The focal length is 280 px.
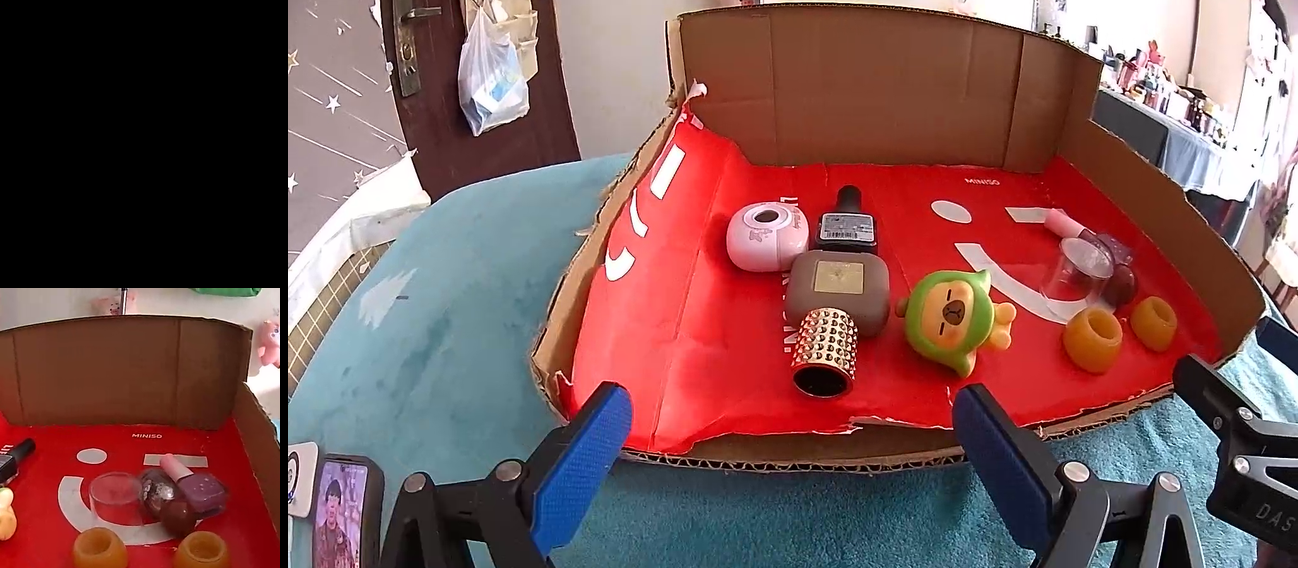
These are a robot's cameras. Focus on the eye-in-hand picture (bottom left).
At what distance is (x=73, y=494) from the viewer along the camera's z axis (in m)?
0.235

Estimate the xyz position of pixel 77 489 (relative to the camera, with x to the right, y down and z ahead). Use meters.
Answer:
(-0.056, 0.052, 0.243)

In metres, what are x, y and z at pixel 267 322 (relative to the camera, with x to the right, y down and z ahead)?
(0.578, -0.544, 1.201)

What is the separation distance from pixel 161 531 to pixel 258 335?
51.76 inches

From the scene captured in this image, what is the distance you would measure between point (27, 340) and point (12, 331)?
0.026 metres

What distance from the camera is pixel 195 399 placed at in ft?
1.101

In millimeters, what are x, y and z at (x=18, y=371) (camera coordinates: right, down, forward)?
(-164, -83, 354)

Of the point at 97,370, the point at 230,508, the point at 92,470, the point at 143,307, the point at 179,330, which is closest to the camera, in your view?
the point at 230,508

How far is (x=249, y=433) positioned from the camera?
24.2cm

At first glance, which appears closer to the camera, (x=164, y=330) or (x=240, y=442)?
(x=240, y=442)

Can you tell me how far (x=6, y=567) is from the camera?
0.162 metres

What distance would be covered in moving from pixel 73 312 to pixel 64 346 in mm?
1106

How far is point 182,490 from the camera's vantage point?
0.207m

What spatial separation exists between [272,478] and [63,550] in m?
0.153

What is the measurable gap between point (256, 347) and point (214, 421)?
3.655ft

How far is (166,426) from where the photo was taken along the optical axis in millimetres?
354

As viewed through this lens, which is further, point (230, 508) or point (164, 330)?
point (164, 330)

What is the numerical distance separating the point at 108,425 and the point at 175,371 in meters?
0.109

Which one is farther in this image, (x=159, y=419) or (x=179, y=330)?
(x=159, y=419)

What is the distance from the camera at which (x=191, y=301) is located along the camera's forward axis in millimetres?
1238

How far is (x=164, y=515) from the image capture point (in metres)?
0.187

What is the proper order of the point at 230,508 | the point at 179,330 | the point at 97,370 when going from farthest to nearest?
the point at 97,370
the point at 179,330
the point at 230,508

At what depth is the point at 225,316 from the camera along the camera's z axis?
4.098ft
